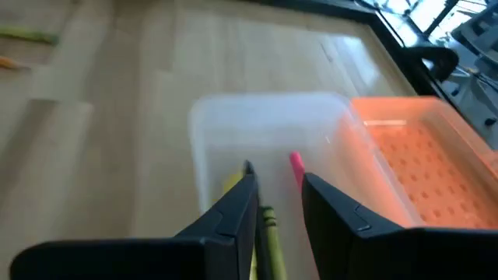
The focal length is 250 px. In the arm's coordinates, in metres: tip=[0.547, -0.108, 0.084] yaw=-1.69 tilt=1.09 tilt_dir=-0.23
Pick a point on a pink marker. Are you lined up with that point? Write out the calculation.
Pink marker: pixel (296, 162)
Where the gripper would land if lowered straight down: (244, 241)
Gap right in the image: about 0.039 m
Gap up in the image: about 0.062 m
Image right, in the arm's axes = (cos(yaw), sin(yaw)) = (cos(-1.69), sin(-1.69)) = (-0.119, -0.993)
Image up, in the arm's axes = (-sin(yaw), cos(yaw)) = (0.993, -0.119)
Move = gap right * image right + gap up * image up = 0.039 * (-0.119, -0.993) + 0.062 * (0.993, -0.119) = (0.057, -0.046) m
Goal = tip + move = (0.547, -0.108) + (0.057, -0.046) = (0.604, -0.154) m
Distance to move = sqrt(0.057^2 + (-0.046)^2) = 0.073 m
Lined up (within 0.02 m)? 0.073 >= 0.02, so no
